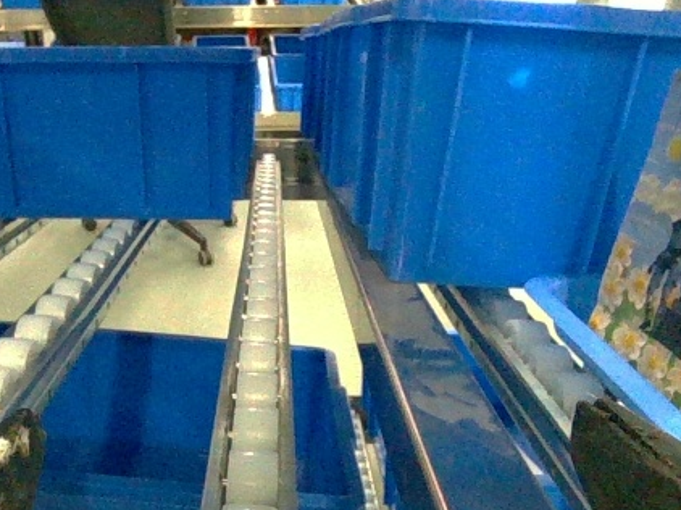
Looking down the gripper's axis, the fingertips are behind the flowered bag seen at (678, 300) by 7 in.
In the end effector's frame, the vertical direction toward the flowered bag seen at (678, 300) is down.
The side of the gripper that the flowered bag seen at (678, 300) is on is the right.
